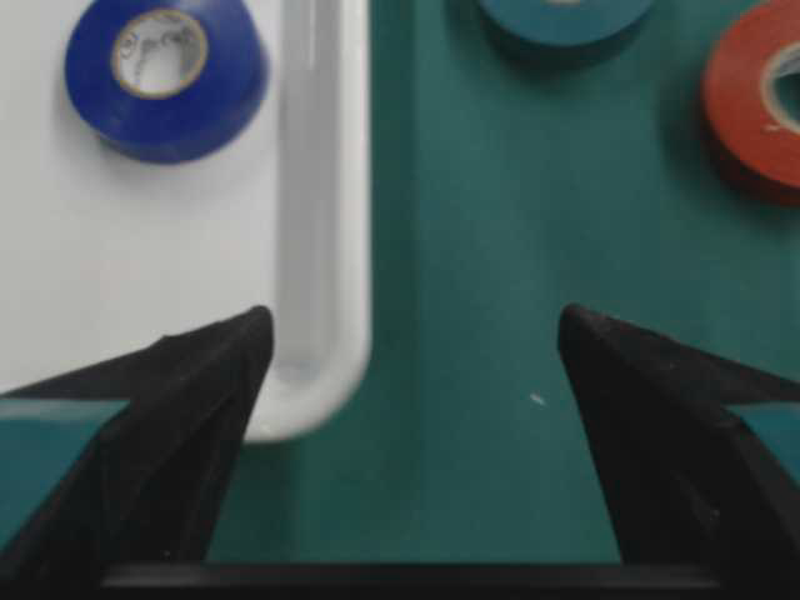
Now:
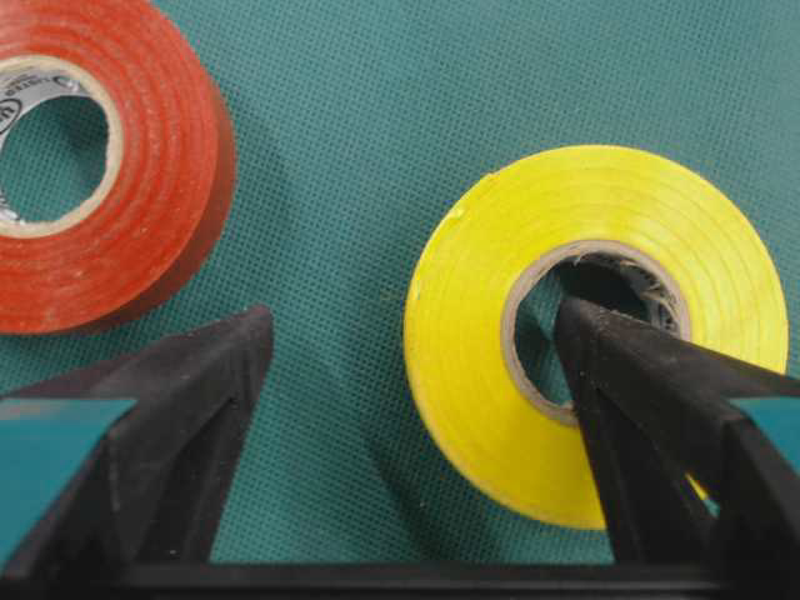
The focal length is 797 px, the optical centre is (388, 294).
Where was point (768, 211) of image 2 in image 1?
out of view
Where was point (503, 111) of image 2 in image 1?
out of view
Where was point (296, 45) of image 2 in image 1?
out of view
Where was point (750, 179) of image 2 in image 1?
out of view
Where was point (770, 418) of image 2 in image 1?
on the gripper
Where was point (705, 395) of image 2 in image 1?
on the gripper
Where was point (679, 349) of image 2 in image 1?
on the gripper
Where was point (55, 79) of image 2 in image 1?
out of view
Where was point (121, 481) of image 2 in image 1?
on the gripper
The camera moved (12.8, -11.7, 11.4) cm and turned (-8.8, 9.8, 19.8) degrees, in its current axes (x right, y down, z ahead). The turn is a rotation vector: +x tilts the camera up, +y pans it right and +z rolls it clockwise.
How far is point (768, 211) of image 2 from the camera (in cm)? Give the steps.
In image 1: out of view, so can't triangulate
Depth ~ 17.4 cm
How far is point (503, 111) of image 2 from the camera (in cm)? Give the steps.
In image 1: out of view, so can't triangulate
Depth ~ 17.6 cm
